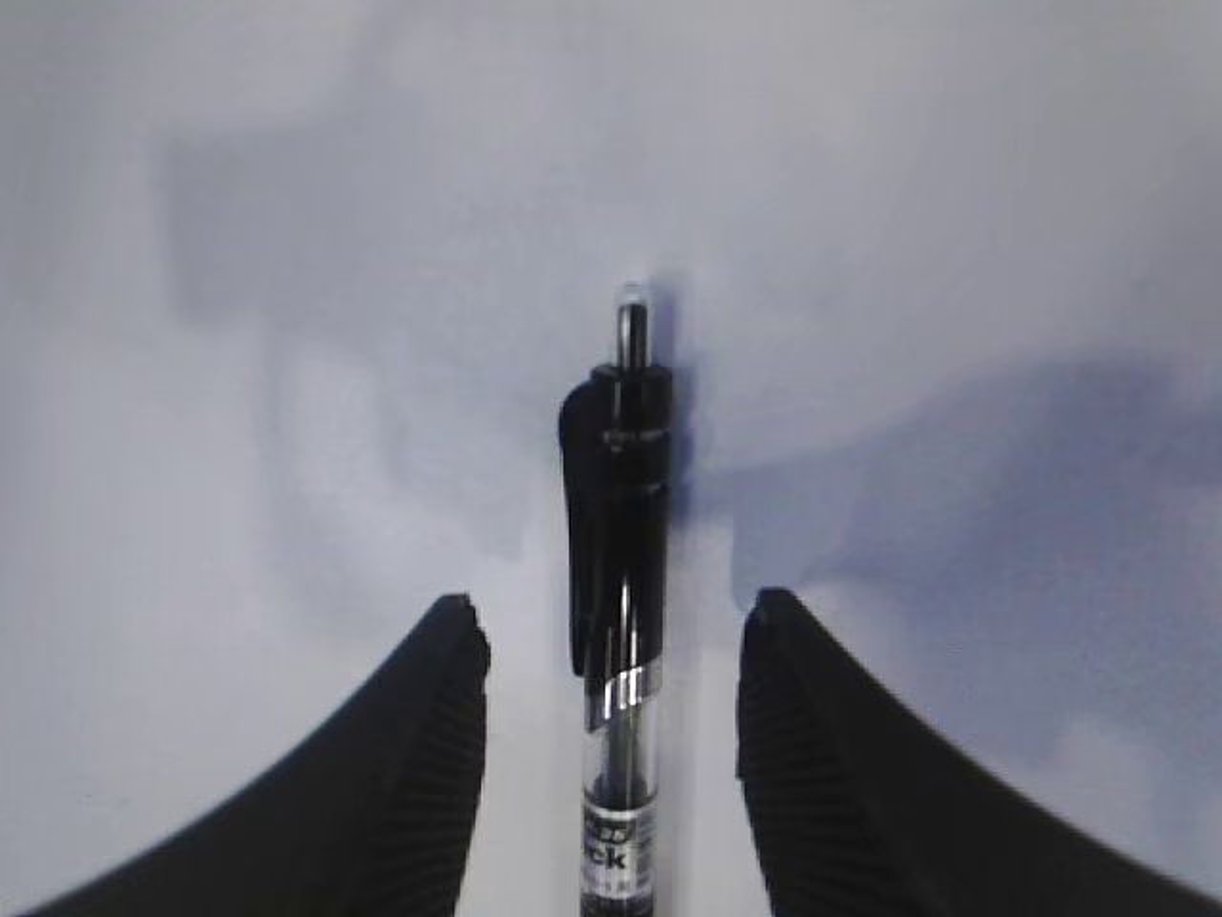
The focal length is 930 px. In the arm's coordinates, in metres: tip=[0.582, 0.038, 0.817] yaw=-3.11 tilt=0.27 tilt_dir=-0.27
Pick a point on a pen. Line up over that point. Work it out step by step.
Pen: pixel (619, 629)
Going straight down, the gripper lands at: (624, 576)
Error right in the image ≈ -0.001 m
Error up in the image ≈ -0.008 m
Image right, in the arm's axes = (cos(yaw), sin(yaw)) = (cos(-3.11), sin(-3.11)) = (-1.000, -0.032)
Image up, in the arm's axes = (-sin(yaw), cos(yaw)) = (0.032, -1.000)
Move = error right × image right + error up × image up = -0.001 × (-1.000, -0.032) + (-0.008) × (0.032, -1.000) = (0.001, 0.008) m
Target = tip + move = (0.582, 0.038) + (0.001, 0.008) = (0.583, 0.046) m
Length of the move = √(0.001² + 0.008²) = 0.008 m
Lined up before the move (within 0.02 m)? 0.008 < 0.02, so yes
